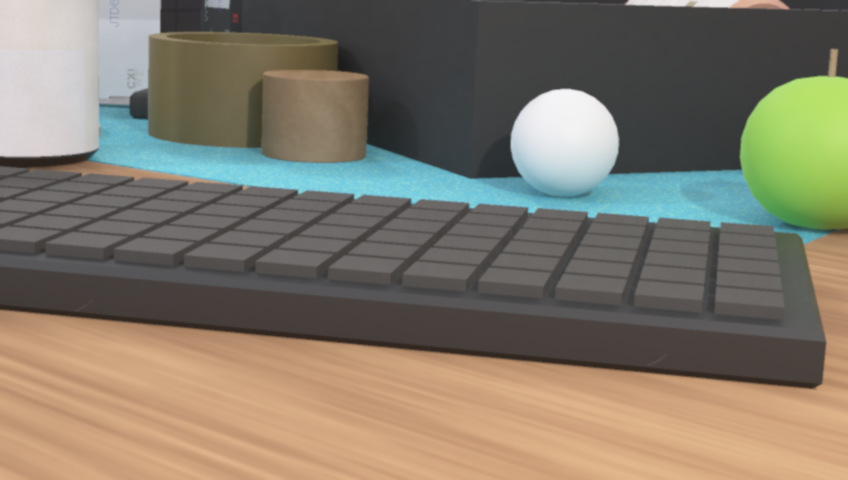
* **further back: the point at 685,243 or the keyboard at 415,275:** The point at 685,243
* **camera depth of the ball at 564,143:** 57 cm
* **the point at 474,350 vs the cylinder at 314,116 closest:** The point at 474,350
